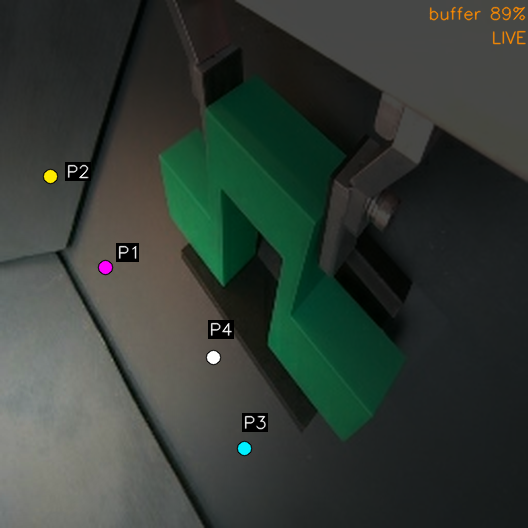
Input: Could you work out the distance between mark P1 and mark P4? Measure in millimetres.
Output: About 144 mm apart.
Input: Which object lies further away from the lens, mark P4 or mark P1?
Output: Mark P1 is the farther one.
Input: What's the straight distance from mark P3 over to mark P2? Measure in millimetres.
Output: Approximately 268 mm.
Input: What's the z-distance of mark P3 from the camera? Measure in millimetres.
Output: The camera is 259 mm from mark P3.
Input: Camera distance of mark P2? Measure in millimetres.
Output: Roughly 315 mm.
